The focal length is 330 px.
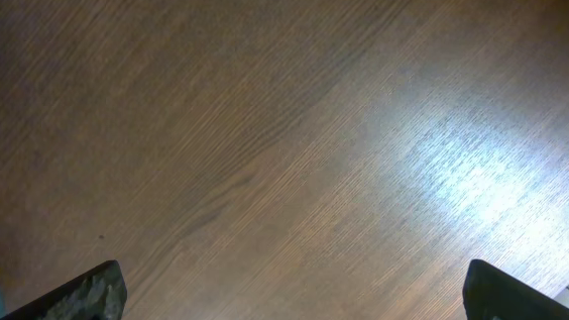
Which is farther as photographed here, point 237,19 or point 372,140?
point 372,140

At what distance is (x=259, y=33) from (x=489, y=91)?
0.230 m

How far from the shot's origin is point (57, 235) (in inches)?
12.39

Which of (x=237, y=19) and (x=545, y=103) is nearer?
(x=237, y=19)

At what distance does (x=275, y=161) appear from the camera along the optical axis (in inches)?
12.36

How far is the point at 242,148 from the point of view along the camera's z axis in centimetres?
30.8

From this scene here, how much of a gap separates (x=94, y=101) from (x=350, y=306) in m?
0.328

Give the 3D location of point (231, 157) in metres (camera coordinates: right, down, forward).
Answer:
(-0.049, -0.002, 0.310)

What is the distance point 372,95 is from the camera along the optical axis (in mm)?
306

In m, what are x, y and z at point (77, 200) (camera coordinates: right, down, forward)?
(-0.191, 0.037, 0.308)

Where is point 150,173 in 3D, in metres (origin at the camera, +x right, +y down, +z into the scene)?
(-0.123, 0.012, 0.307)

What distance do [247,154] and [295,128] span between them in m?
0.051

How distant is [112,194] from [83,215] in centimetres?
3.5

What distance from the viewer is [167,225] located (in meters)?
0.321

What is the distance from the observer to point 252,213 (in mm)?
325

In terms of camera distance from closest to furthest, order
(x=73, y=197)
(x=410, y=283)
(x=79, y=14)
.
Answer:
(x=79, y=14) < (x=73, y=197) < (x=410, y=283)

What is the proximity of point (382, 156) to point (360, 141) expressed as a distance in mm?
28

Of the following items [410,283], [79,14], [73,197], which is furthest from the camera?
[410,283]

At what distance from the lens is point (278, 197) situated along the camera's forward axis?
32.3 cm

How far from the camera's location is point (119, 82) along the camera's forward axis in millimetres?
286

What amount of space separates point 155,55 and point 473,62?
0.293 metres

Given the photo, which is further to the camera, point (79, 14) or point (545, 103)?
point (545, 103)

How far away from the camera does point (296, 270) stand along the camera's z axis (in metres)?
0.344
